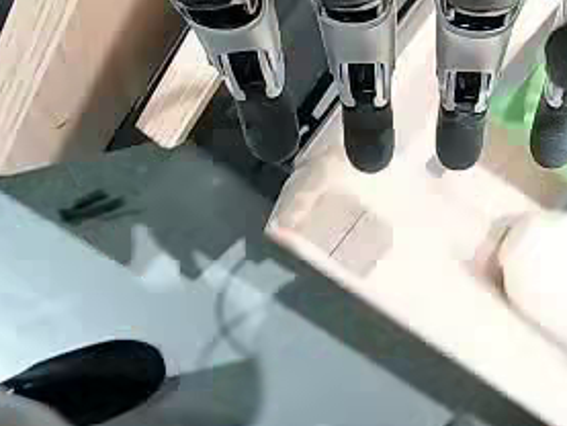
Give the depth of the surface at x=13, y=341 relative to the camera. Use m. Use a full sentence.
The distance from the camera to the surface at x=13, y=341 is 0.653 m.

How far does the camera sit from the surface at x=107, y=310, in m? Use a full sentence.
The camera sees the surface at x=107, y=310 at a depth of 0.657 m.

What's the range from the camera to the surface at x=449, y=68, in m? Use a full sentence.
In camera coordinates, the surface at x=449, y=68 has a depth of 0.173 m.

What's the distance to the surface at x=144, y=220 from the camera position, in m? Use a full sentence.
The range from the camera to the surface at x=144, y=220 is 0.656 m.

